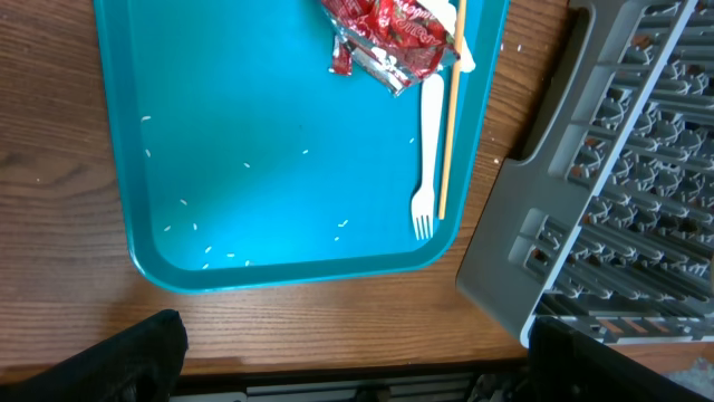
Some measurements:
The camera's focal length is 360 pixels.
Suppose the picture is shown in a mirror. Does the teal tray at (x=223, y=223) then appear on the right? -> yes
If this photo were printed as a transparency, would the teal tray at (x=223, y=223) appear on the right or left when viewed face-up? -> left
